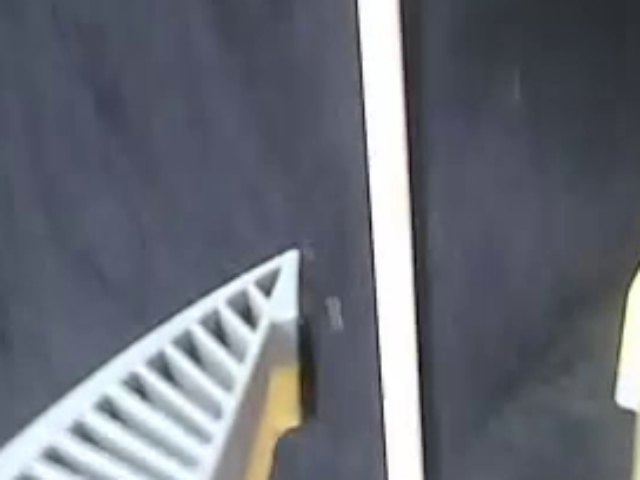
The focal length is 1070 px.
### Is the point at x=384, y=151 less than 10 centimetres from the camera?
nope

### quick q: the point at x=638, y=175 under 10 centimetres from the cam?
nope

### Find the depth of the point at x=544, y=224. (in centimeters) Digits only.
16.1

